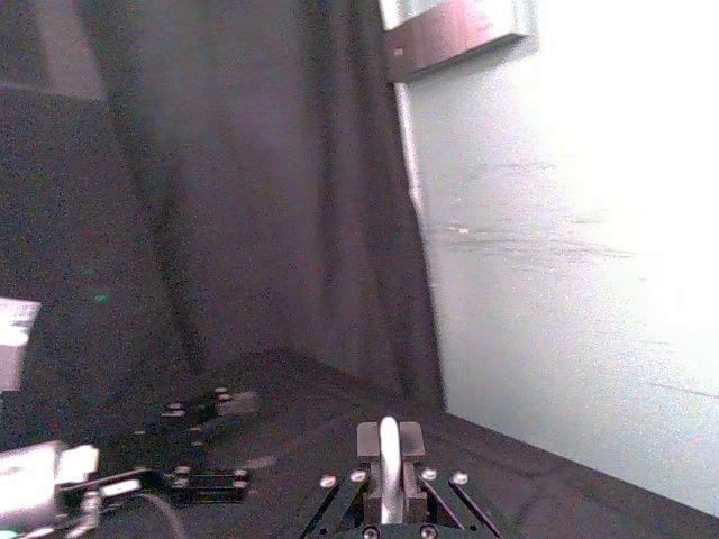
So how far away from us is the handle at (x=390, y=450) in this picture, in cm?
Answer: Estimated at 14.3 centimeters.
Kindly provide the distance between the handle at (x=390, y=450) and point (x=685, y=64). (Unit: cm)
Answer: 62.8 centimeters
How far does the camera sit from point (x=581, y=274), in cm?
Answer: Maybe 69.1 centimeters.
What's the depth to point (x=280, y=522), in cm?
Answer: It's 41.7 centimeters away.
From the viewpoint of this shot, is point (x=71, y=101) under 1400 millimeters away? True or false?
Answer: true
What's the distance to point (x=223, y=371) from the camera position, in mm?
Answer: Estimated at 813 millimeters.
